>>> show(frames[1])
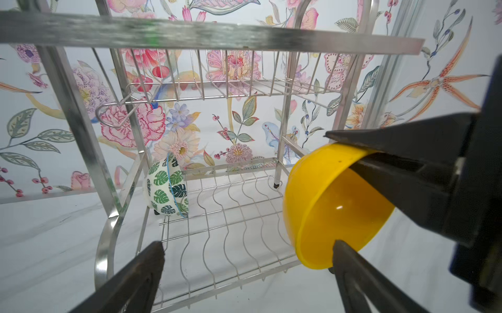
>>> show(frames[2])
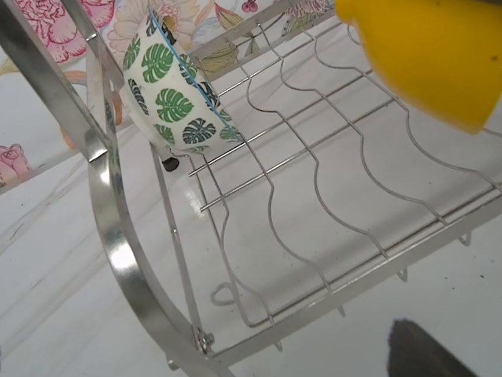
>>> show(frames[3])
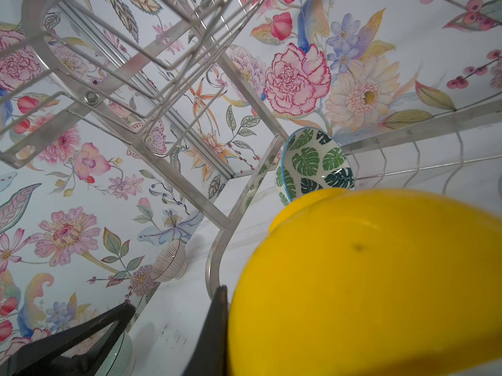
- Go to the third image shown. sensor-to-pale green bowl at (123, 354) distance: 42.6cm
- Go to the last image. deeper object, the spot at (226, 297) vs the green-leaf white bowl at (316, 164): The green-leaf white bowl at (316, 164)
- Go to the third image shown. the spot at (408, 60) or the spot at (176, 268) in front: The spot at (408, 60)
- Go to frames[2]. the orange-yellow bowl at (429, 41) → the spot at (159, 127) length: 18.7cm
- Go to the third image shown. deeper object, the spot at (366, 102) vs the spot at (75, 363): The spot at (366, 102)
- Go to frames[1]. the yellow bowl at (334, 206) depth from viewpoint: 17.3cm
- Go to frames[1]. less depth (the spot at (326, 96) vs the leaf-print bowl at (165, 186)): The leaf-print bowl at (165, 186)
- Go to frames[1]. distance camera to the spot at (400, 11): 49.1cm
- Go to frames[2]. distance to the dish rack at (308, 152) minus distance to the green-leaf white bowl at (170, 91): 11.3cm
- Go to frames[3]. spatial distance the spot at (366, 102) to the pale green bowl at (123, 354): 66.3cm
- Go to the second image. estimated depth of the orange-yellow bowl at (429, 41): 13.0cm
